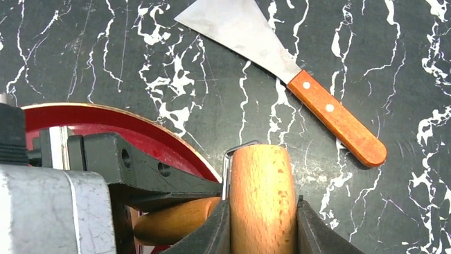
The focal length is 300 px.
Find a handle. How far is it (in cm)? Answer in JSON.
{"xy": [344, 125], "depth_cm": 28.0}
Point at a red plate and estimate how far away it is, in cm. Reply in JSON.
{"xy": [89, 119], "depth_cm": 26.1}
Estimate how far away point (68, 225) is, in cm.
6.4
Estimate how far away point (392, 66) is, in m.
0.312
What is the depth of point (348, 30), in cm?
31.2
